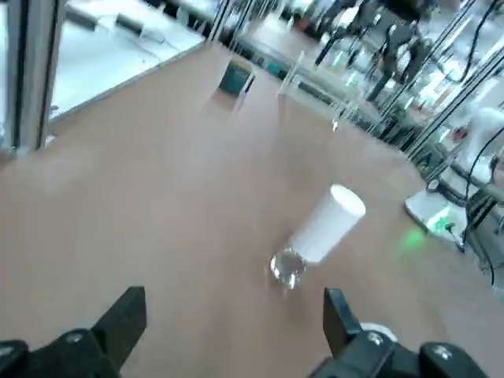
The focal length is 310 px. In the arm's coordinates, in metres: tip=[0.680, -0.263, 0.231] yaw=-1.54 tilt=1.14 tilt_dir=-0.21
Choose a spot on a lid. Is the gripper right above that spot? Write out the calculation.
Lid: pixel (331, 222)
Spot straight below the gripper: below the picture
Gap right in the picture ≈ 0.174 m
Gap up in the picture ≈ 0.237 m
Picture right, in the arm's axes = (cos(yaw), sin(yaw)) = (cos(-1.54), sin(-1.54)) = (0.031, -1.000)
Picture up, in the arm's axes = (-sin(yaw), cos(yaw)) = (1.000, 0.031)
Move = gap right × picture right + gap up × picture up = 0.174 × (0.031, -1.000) + 0.237 × (1.000, 0.031) = (0.242, -0.167) m
Goal = tip + move = (0.680, -0.263) + (0.242, -0.167) = (0.922, -0.430) m
Length of the move = √(0.242² + (-0.167)²) = 0.294 m
Lined up (within 0.02 m)? 0.294 ≥ 0.02, so no
